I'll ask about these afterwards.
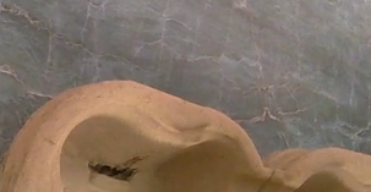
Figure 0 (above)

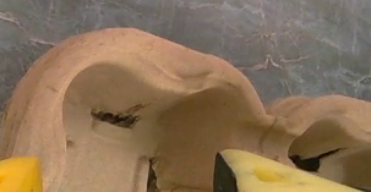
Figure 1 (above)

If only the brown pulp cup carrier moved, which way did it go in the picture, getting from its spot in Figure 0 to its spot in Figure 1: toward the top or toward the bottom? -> toward the top
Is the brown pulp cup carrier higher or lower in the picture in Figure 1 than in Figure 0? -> higher
